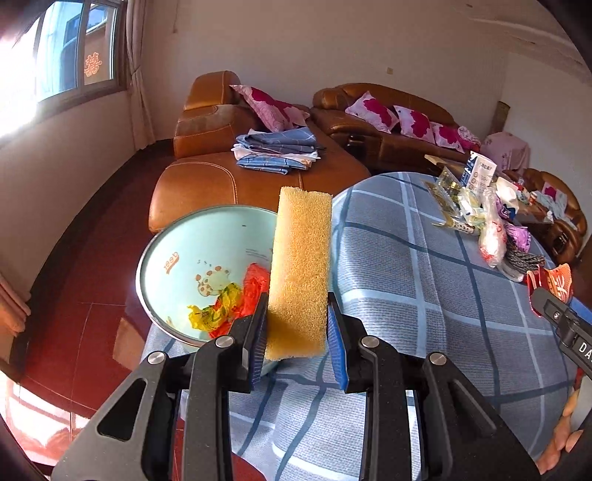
The breadth of the long yellow sponge is about 1.1 in.
Checking the long yellow sponge against the mint-green trash bin, the farther from the camera turns out to be the mint-green trash bin.
The estimate for the length of the long yellow sponge is 3.5 in.
